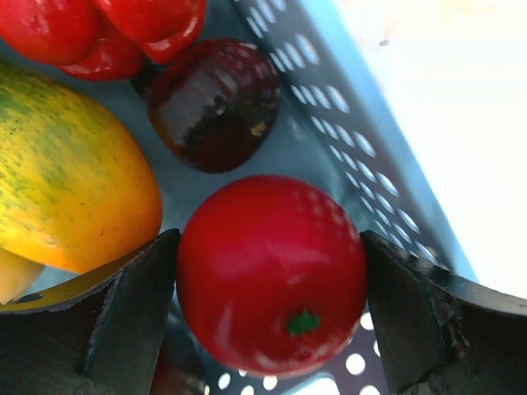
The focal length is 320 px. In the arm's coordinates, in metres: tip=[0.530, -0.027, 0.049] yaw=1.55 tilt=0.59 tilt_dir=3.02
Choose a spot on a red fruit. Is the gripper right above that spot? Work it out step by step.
Red fruit: at (272, 277)
Going straight down, the gripper lands at: (269, 239)
Gap right in the picture ≈ -0.002 m
Gap up in the picture ≈ 0.009 m, after correcting for the viewing angle (in raw pixels, the point is below the landing spot)
Picture right, in the arm's axes = (cos(yaw), sin(yaw)) = (cos(1.55), sin(1.55)) = (0.021, 1.000)
Picture up, in the arm's axes = (-sin(yaw), cos(yaw)) = (-1.000, 0.021)
Move = gap right × picture right + gap up × picture up = -0.002 × (0.021, 1.000) + 0.009 × (-1.000, 0.021) = (-0.009, -0.002) m
Target = tip + move = (0.530, -0.027) + (-0.009, -0.002) = (0.521, -0.029) m
Length of the move = √((-0.009)² + (-0.002)²) = 0.009 m
Lined up (within 0.02 m)? 0.009 < 0.02, so yes
